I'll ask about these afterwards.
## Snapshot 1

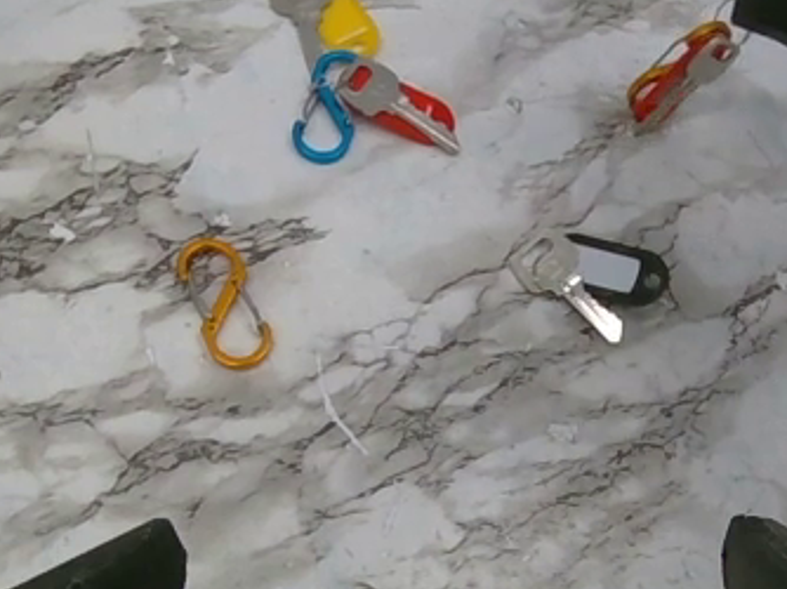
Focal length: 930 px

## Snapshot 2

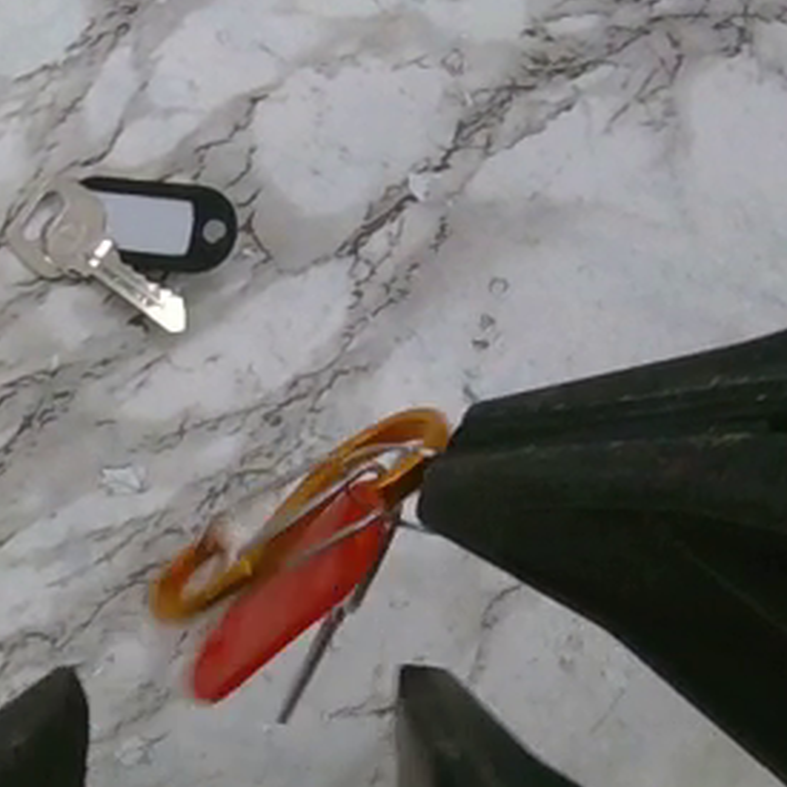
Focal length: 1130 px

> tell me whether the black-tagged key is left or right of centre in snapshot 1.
Right
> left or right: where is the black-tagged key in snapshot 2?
Left
